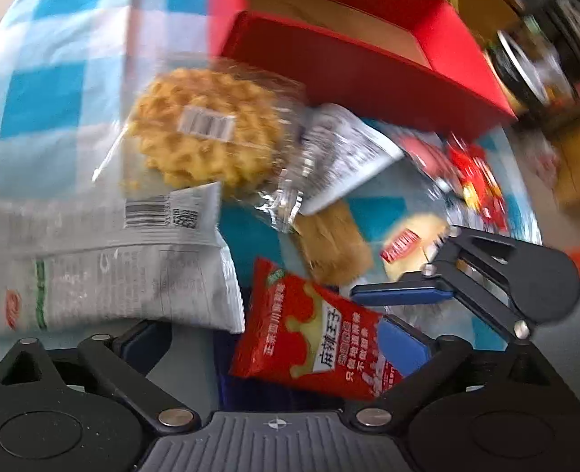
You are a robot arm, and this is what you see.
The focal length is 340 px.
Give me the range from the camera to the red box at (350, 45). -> roughly 16.9 centimetres
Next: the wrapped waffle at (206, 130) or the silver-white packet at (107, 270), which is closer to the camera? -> the silver-white packet
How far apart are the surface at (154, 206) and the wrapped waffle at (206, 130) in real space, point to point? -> roughly 4.9 centimetres
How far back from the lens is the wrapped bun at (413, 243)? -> roughly 19.5 centimetres
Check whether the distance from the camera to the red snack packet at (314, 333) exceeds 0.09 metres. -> yes
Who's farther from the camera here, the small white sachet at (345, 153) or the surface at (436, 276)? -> the small white sachet at (345, 153)
